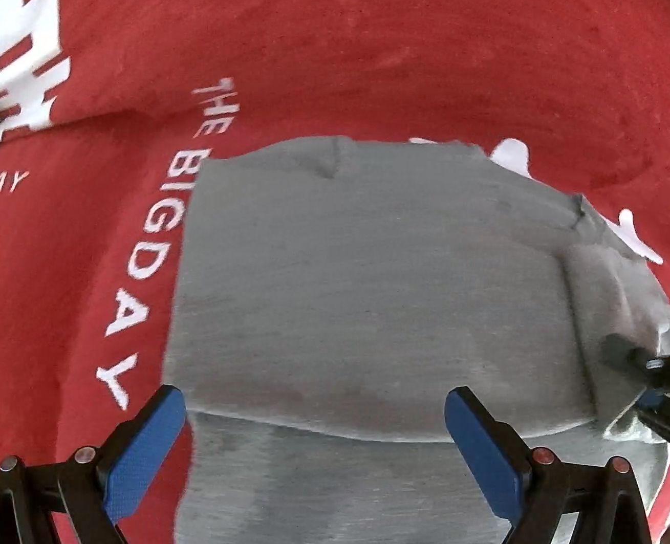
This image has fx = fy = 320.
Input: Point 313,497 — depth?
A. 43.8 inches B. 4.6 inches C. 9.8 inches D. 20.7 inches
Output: B. 4.6 inches
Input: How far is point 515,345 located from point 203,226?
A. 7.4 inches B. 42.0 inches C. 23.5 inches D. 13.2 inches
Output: A. 7.4 inches
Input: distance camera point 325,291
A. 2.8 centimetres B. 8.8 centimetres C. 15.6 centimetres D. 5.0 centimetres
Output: C. 15.6 centimetres
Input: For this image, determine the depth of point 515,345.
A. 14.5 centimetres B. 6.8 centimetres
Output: A. 14.5 centimetres
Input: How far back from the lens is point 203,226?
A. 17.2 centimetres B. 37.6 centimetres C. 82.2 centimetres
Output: A. 17.2 centimetres
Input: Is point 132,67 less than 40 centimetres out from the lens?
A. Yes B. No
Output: A. Yes
